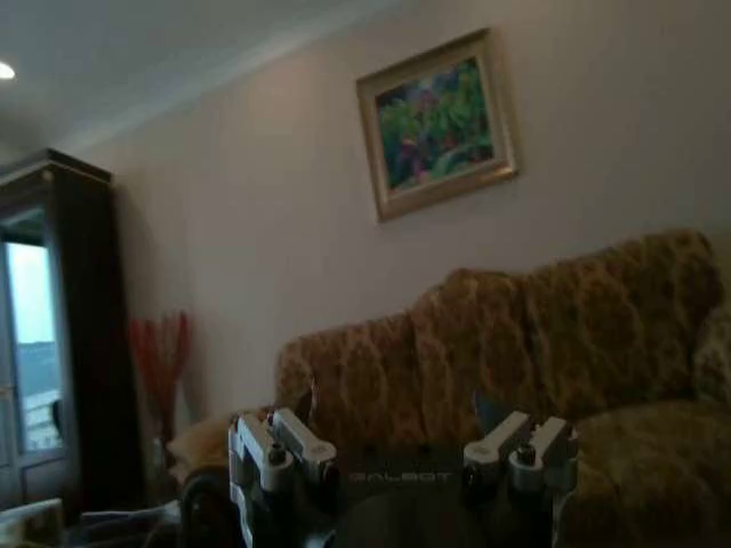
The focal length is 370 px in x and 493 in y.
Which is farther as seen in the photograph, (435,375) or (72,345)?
(72,345)

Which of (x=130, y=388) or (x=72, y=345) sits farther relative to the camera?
(x=130, y=388)

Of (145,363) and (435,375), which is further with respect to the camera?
(145,363)

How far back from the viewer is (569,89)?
6.394 feet

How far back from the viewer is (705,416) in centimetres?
119.5

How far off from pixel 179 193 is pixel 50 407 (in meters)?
1.168

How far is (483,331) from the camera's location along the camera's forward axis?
169.0 centimetres

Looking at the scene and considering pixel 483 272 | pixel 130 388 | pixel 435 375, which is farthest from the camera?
pixel 130 388

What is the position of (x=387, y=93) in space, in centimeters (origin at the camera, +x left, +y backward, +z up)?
(-11.1, -214.1, 81.9)

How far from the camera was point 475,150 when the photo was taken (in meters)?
2.038

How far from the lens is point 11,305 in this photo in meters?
2.180

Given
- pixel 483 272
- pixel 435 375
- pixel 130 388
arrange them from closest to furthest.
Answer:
pixel 435 375, pixel 483 272, pixel 130 388

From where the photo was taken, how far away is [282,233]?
7.415 ft

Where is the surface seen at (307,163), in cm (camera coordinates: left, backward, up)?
(36.8, -225.0, 53.7)

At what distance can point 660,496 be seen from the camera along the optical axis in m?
0.945

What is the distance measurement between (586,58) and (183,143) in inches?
96.49

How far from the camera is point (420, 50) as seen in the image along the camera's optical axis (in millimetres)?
2129

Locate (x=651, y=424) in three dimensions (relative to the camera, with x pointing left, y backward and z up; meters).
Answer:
(-0.951, -1.234, -0.358)

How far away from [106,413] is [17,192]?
112.2 cm

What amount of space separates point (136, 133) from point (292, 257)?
4.512ft

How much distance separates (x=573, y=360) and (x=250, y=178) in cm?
192.9

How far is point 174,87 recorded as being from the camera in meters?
2.476

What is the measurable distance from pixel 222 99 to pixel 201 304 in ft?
3.306
